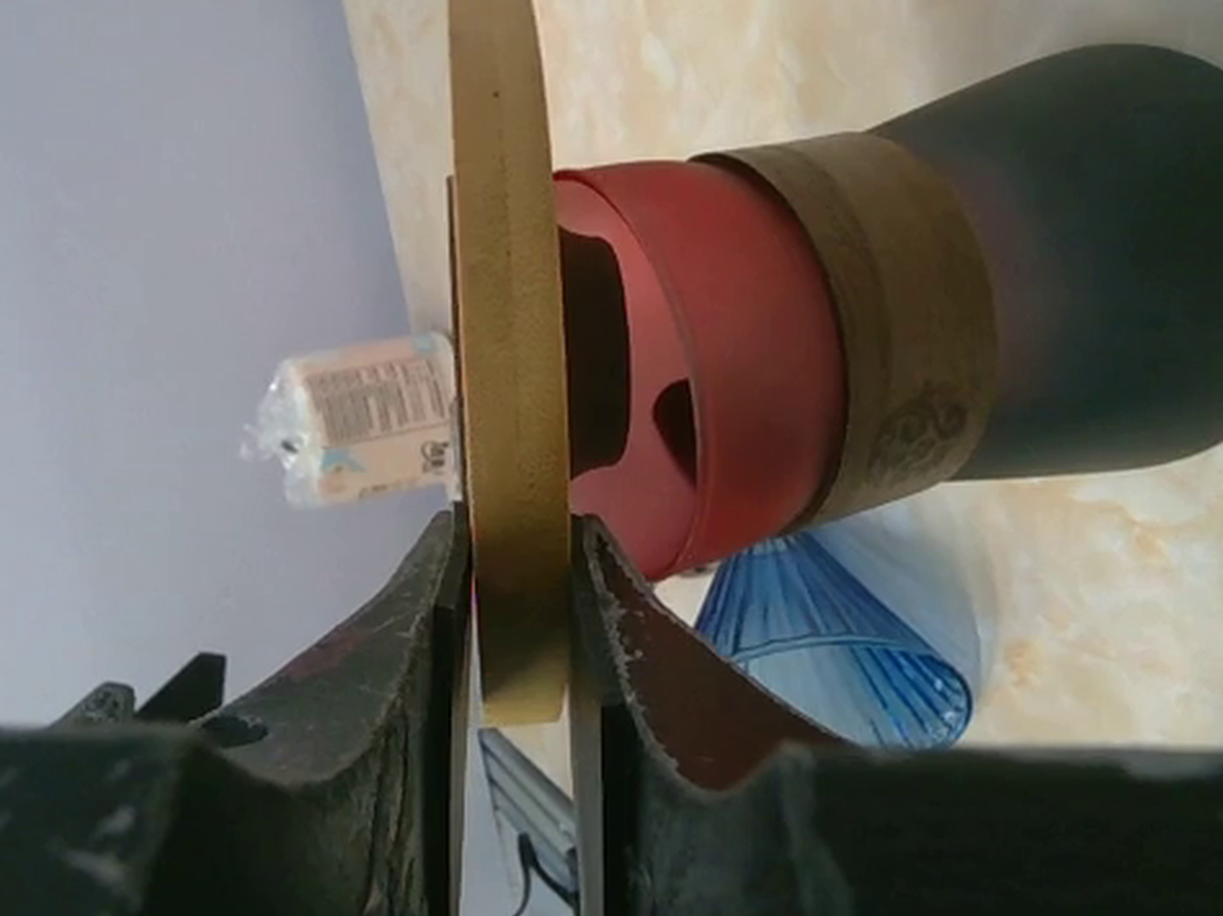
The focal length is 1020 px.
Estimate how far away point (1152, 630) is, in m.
0.235
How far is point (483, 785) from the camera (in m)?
0.902
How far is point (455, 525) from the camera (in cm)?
13.5
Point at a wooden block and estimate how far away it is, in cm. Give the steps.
Location: (522, 543)
Opposite edges: (458, 354), (566, 350)
Size in pixels = √((566 − 458)² + (354 − 350)²) = 108 px
Real size ≈ 1.3 cm
Distance from the camera = focal length × real size / size in pixels = 1020 × 1.3 / 108 = 12.3 cm
